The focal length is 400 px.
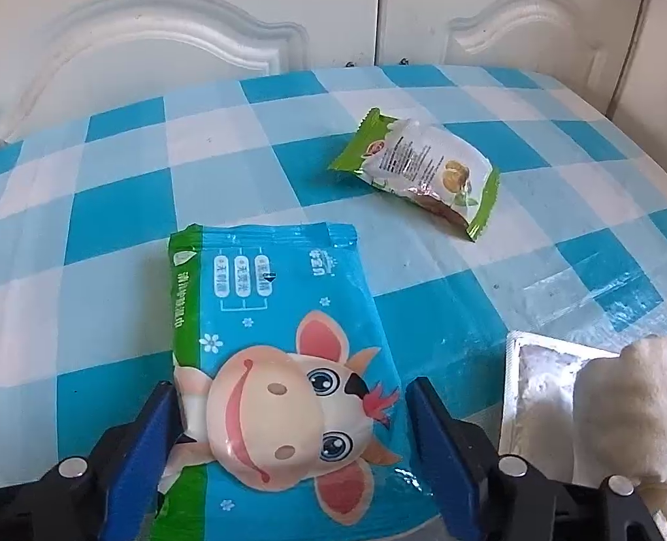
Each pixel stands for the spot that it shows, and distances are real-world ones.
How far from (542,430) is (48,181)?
0.904 feet

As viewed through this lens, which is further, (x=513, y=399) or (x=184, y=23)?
(x=184, y=23)

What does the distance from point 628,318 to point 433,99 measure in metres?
0.199

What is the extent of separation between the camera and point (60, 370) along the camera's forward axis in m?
0.119

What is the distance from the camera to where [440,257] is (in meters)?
0.168

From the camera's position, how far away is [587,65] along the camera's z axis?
387 millimetres

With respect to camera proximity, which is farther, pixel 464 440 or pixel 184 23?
pixel 184 23

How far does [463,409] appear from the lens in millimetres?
124

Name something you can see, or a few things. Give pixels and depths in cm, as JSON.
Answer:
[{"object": "cartoon cow", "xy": [283, 373], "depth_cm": 11.4}, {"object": "blue checked tablecloth", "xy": [37, 329], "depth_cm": 12.8}, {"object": "green snack wrapper", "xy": [421, 171], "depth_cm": 17.6}]

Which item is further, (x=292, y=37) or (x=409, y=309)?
(x=292, y=37)

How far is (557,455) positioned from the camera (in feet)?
0.371

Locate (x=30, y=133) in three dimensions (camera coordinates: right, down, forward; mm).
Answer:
(-227, -109, 228)

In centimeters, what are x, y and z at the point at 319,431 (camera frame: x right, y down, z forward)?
(-0.3, 4.4, 10.4)

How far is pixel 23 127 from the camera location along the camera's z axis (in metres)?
0.223

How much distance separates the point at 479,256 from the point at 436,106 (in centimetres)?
14.5

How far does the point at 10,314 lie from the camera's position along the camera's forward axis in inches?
5.15

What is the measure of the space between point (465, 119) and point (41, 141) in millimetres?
301

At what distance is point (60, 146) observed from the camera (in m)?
0.214
